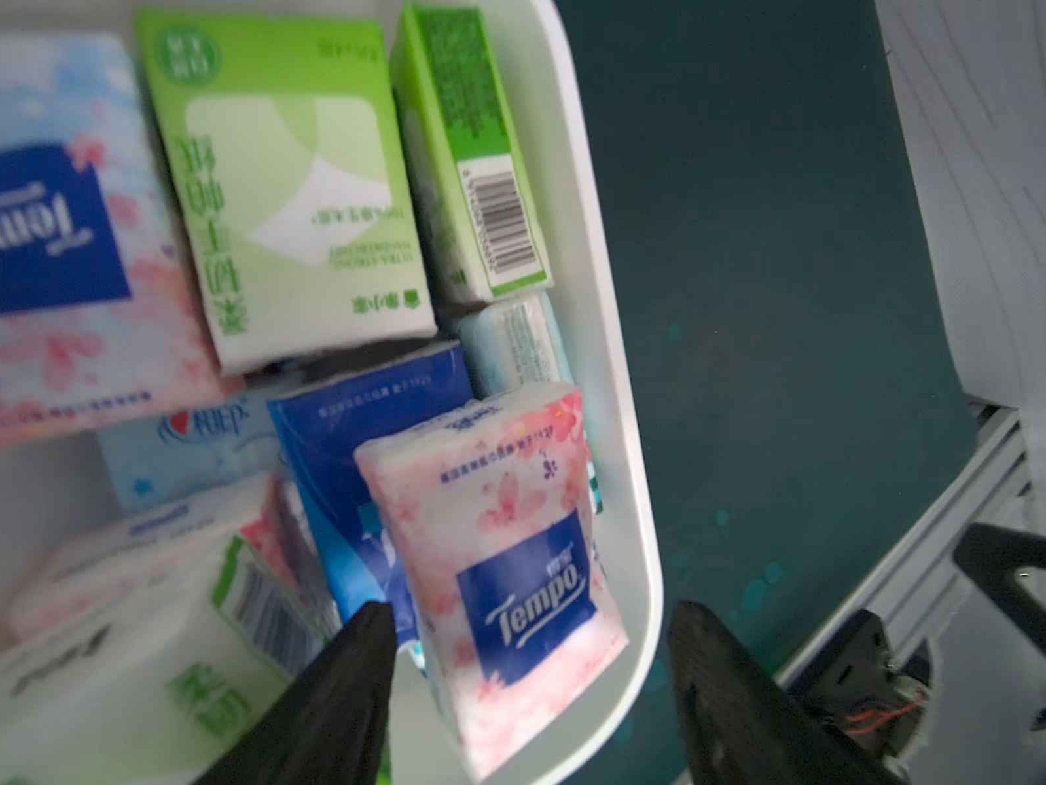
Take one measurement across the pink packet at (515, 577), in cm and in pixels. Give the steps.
Actual size ≈ 4.4 cm
Opposite edges: (417, 611), (594, 551)
Size in pixels = √((594 − 417)² + (611 − 551)²) = 187 px
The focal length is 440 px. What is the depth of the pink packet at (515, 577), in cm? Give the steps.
Distance from the camera = focal length × actual size ÷ size in pixels = 440 × 4.4 ÷ 187 = 10.4 cm
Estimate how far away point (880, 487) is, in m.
0.29
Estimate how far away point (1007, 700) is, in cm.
39.2
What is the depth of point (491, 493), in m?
0.10
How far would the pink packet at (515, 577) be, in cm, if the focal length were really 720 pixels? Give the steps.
Distance from the camera = focal length × actual size ÷ size in pixels = 720 × 4.4 ÷ 187 = 16.9 cm
